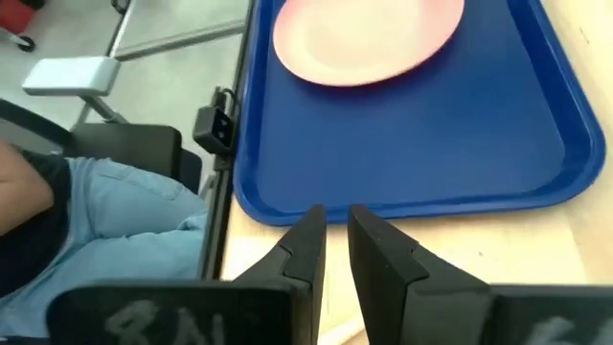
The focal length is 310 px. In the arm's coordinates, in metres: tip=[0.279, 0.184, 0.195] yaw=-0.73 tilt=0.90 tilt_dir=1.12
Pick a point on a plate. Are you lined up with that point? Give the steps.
Plate: pixel (350, 42)
Going straight down, the gripper lands at: (393, 294)
Error right in the image: about -0.016 m
Error up in the image: about 0.331 m
Image right, in the arm's axes = (cos(yaw), sin(yaw)) = (cos(-0.73), sin(-0.73)) = (0.745, -0.667)
Image up, in the arm's axes = (-sin(yaw), cos(yaw)) = (0.667, 0.745)
Move = error right * image right + error up * image up = -0.016 * (0.745, -0.667) + 0.331 * (0.667, 0.745) = (0.209, 0.257) m
New position = tip + move = (0.279, 0.184) + (0.209, 0.257) = (0.488, 0.441) m
Length of the move = sqrt(0.209^2 + 0.257^2) = 0.331 m
Lined up (within 0.02 m)? 0.331 >= 0.02, so no
